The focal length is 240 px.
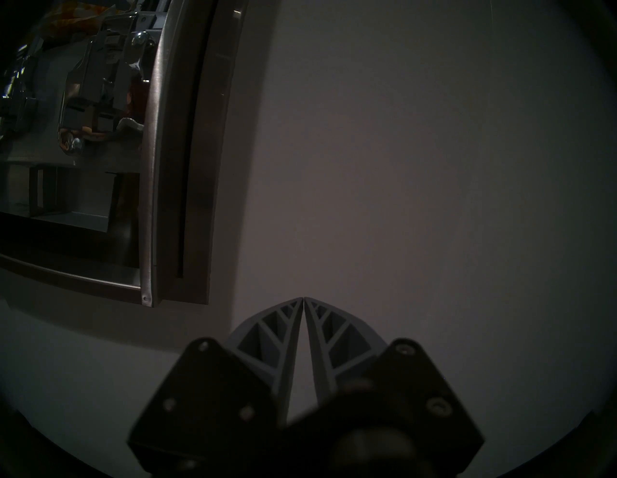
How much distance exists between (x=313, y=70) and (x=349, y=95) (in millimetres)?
39

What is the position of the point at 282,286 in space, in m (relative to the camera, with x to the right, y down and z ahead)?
(-0.022, 0.048, 0.230)

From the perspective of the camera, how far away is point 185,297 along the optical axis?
0.21 meters

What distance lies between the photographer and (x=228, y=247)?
216 mm

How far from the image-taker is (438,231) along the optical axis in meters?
0.23

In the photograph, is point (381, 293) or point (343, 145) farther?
point (381, 293)

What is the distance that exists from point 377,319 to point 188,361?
0.22m

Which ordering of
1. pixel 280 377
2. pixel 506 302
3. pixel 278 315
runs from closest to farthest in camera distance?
pixel 280 377 < pixel 278 315 < pixel 506 302

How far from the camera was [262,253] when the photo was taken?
0.724 feet

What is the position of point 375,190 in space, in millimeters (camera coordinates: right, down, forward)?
(68, -44, 220)

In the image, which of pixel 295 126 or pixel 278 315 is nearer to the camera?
pixel 278 315

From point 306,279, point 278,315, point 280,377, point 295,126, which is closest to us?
point 280,377

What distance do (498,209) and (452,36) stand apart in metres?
0.19

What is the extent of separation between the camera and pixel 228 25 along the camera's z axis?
15.6 centimetres

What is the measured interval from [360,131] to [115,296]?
24.0 centimetres

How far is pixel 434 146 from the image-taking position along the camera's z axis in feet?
0.71

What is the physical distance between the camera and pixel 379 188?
0.22m

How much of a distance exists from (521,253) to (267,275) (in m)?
0.31

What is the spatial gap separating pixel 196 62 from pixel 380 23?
171 mm

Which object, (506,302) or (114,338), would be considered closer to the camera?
(114,338)

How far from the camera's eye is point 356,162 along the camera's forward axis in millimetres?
212

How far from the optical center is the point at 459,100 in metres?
0.21

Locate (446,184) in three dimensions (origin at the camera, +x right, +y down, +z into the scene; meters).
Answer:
(0.145, -0.053, 0.226)
